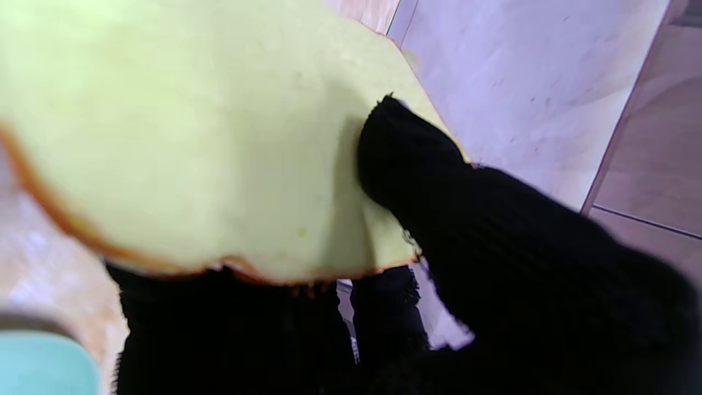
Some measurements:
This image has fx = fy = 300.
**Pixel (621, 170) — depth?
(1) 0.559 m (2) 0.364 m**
2

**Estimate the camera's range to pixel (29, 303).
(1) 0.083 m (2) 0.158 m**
2

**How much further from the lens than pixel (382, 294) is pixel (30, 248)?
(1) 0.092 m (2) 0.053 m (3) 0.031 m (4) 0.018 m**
3

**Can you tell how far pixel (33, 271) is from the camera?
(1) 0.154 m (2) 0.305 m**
1

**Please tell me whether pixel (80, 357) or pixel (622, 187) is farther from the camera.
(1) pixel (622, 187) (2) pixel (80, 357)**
1

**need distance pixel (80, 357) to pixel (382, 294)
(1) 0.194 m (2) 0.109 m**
1

